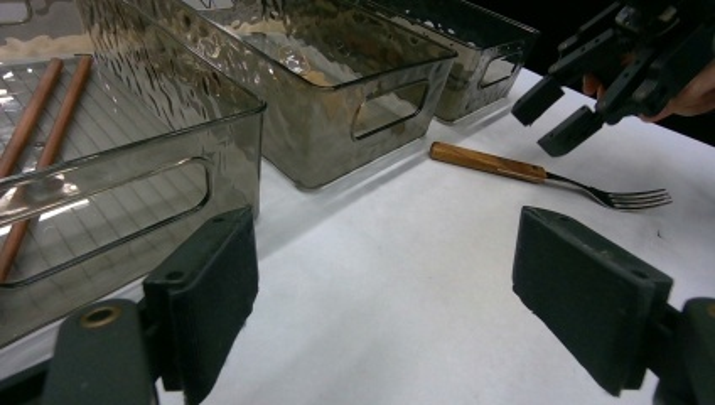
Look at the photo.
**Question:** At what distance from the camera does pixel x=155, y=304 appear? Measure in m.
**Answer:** About 0.064 m

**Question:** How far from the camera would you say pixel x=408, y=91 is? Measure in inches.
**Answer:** About 12.8 in

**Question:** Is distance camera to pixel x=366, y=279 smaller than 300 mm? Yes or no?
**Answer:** Yes

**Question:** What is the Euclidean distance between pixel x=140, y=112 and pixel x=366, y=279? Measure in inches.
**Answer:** About 8.5 in

